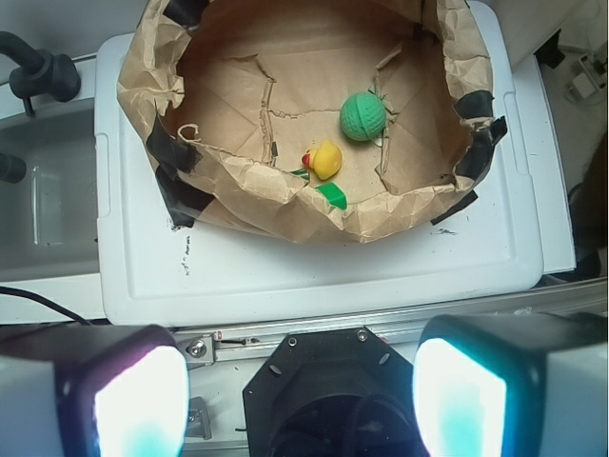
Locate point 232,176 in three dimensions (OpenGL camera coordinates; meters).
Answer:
(-0.034, 0.034, -0.187)

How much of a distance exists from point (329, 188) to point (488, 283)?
0.564 ft

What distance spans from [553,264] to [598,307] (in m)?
0.067

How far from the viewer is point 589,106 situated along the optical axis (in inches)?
11.54

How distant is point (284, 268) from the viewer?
28.9cm

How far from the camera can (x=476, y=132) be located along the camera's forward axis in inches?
7.08

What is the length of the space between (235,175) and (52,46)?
11.96 inches

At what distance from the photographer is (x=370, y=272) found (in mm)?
286

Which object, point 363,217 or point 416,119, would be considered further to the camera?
point 416,119

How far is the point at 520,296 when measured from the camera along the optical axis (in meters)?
0.280

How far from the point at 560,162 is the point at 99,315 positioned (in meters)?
0.480

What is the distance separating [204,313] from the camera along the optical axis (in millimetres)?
288

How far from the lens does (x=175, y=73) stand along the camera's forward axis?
0.217m

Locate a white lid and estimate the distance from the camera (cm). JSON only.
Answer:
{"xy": [314, 271], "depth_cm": 28.7}

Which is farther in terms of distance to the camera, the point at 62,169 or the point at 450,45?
the point at 62,169

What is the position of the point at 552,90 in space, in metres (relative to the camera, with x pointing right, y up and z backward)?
(0.272, 0.147, -0.295)

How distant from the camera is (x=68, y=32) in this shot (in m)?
0.299
